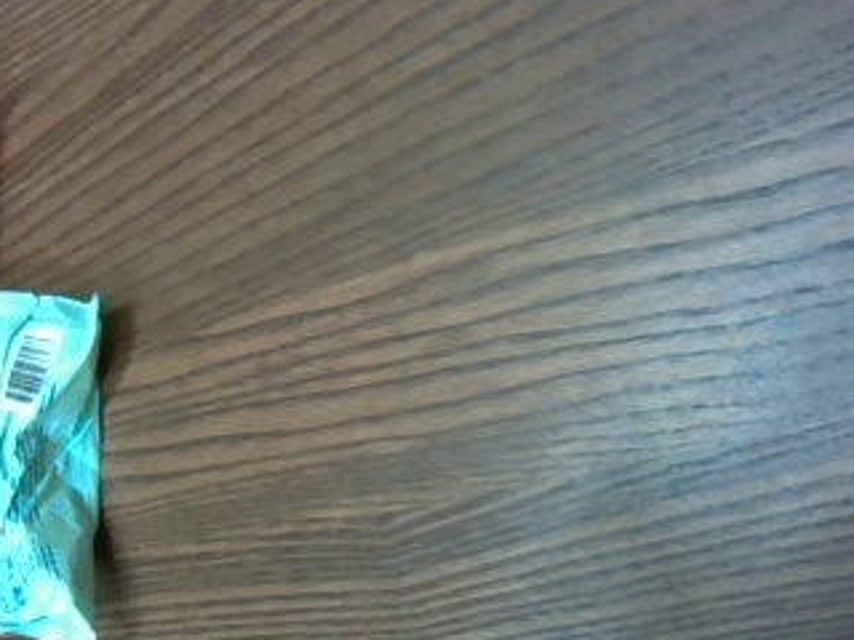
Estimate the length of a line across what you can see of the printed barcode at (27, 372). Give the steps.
Real size ≈ 2.7 cm
Opposite edges: (16, 401), (46, 326)
Apparent size = √((46 − 16)² + (401 − 326)²) = 81 px
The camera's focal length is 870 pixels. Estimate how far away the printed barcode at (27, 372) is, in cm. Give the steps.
Distance = focal length × real size / apparent size = 870 × 2.7 / 81 = 29.0 cm
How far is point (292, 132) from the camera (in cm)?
27.9
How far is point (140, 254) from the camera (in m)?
0.309
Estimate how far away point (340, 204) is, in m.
0.271
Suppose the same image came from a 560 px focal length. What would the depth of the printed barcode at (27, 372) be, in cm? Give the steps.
Distance = focal length × real size / apparent size = 560 × 2.7 / 81 = 18.7 cm
